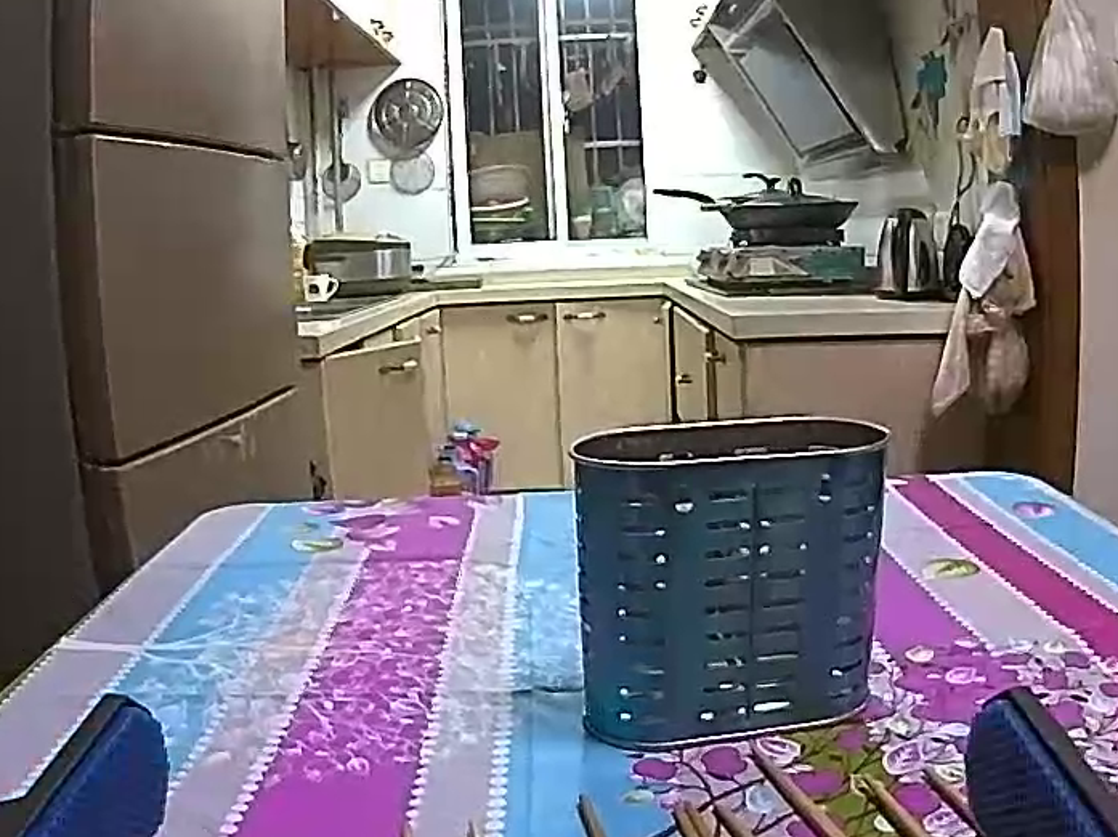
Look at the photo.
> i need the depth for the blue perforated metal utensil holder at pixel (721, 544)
43.2 cm.
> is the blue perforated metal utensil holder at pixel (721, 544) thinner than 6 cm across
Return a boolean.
False
